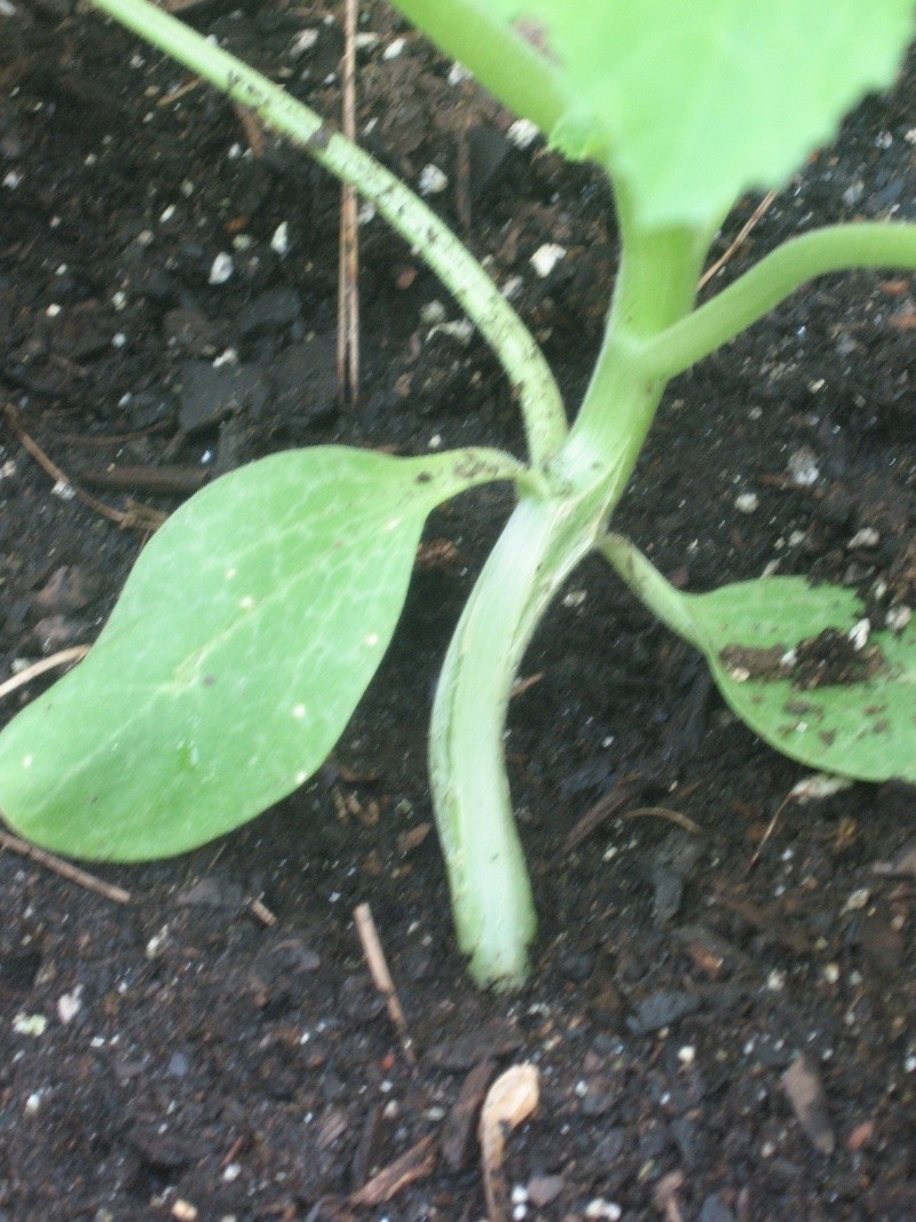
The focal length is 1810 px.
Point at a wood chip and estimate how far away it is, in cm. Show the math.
Position in the image: (465, 1114)
Endpoints: (447, 1166), (483, 1061)
Span in the image = √((483 - 447)² + (1166 - 1061)²) = 111 px
Physical span ≈ 1.1 cm
Depth = focal length × physical span / span in the image = 1810 × 1.1 / 111 = 17.9 cm
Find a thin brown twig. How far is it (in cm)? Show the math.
Position in the image: (383, 977)
Endpoints: (357, 905), (415, 1065)
Span in the image = √((415 - 357)² + (1065 - 905)²) = 170 px
Physical span ≈ 1.9 cm
Depth = focal length × physical span / span in the image = 1810 × 1.9 / 170 = 20.2 cm
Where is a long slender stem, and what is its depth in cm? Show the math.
Position in the image: (528, 597)
Endpoints: (479, 982), (656, 236)
Span in the image = √((656 - 479)² + (982 - 236)²) = 767 px
Physical span ≈ 8.1 cm
Depth = focal length × physical span / span in the image = 1810 × 8.1 / 767 = 19.1 cm
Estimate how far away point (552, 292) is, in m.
0.231
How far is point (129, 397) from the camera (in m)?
0.235
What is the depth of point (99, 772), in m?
0.182
